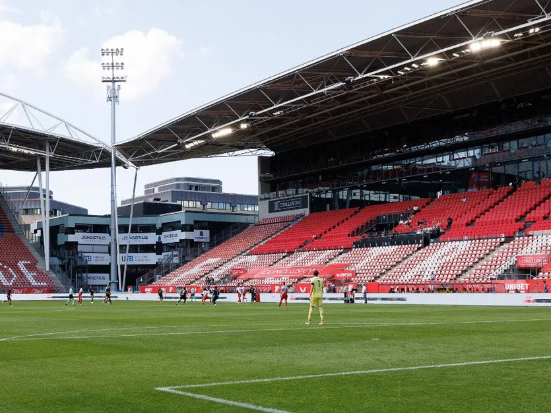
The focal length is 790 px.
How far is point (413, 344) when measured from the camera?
1432 centimetres

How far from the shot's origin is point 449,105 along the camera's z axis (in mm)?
58181

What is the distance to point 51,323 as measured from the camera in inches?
893

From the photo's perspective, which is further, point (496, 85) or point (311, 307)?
point (496, 85)

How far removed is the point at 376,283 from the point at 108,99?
1132 inches

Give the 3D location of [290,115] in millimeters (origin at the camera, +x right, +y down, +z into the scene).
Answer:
(1077, -6700, 58408)

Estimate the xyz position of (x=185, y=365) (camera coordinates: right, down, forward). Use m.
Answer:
(-1.28, 2.24, 11.17)

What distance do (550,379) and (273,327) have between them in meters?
11.2

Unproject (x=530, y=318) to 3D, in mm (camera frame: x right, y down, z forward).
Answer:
(7157, 3172, 23369)

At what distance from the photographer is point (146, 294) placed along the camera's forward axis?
62.6m

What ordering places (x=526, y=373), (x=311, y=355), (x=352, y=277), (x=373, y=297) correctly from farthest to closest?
(x=352, y=277) > (x=373, y=297) > (x=311, y=355) > (x=526, y=373)

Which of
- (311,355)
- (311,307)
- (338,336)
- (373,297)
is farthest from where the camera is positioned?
(373,297)

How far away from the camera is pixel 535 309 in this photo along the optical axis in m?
30.6

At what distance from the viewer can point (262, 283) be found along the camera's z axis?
5860 centimetres

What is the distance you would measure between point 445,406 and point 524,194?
49.3 metres

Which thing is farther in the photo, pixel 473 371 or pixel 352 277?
pixel 352 277

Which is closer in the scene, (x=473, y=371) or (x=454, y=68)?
(x=473, y=371)

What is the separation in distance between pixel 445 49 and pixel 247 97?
16.3 m

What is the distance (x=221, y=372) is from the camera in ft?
33.8

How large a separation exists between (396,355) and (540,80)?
44.5 meters

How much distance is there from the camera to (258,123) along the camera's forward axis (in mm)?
59582

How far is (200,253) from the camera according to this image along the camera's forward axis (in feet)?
252

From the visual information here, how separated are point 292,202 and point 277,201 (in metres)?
2.43
